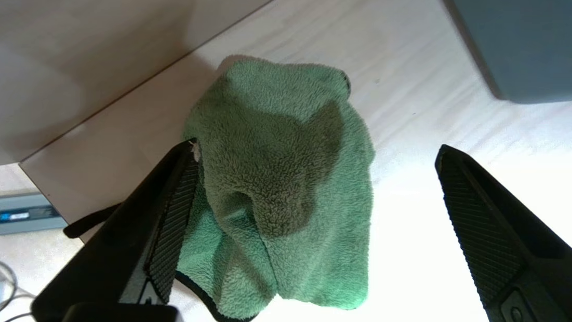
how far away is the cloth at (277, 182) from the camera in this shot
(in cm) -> The camera is 17.1 centimetres from the cloth at (277, 182).
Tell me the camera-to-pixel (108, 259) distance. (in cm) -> Approximately 7.3 centimetres.
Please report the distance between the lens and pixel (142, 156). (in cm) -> The depth is 22.9 centimetres.
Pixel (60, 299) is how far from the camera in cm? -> Approximately 6.4 centimetres.
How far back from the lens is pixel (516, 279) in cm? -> 7.8 centimetres, roughly.
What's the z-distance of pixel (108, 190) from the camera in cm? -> Roughly 22.8 centimetres from the viewpoint.
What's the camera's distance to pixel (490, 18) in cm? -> Estimated at 21.8 centimetres.
